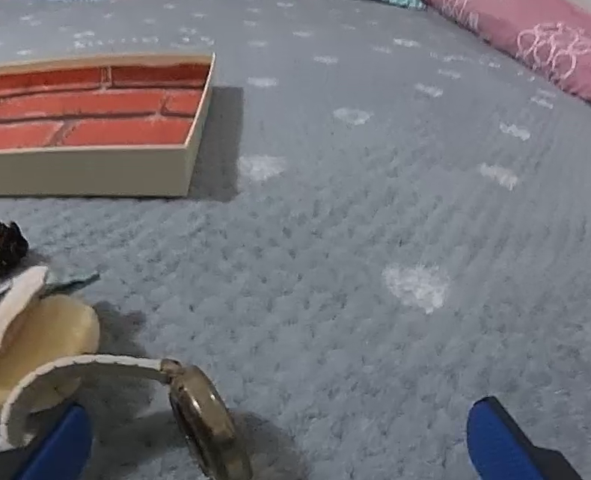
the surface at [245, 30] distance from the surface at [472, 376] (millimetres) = 741
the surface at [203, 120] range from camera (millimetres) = 361
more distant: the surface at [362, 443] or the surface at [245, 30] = surface at [245, 30]
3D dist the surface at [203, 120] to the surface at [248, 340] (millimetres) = 226
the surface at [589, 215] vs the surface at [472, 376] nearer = surface at [472, 376]
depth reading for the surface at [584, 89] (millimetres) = 667
